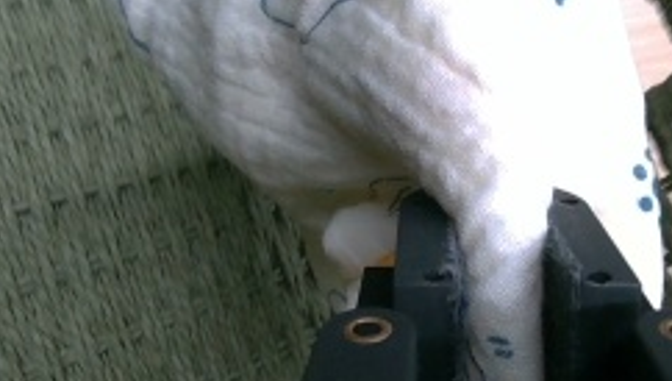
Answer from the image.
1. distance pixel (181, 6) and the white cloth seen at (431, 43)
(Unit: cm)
5.0 cm.
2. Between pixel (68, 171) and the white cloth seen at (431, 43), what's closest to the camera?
The white cloth seen at (431, 43).
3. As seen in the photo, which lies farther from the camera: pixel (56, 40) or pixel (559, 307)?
Pixel (56, 40).
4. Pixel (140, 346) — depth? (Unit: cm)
21.1 cm.
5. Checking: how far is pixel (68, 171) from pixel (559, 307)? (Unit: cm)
18.9 cm.
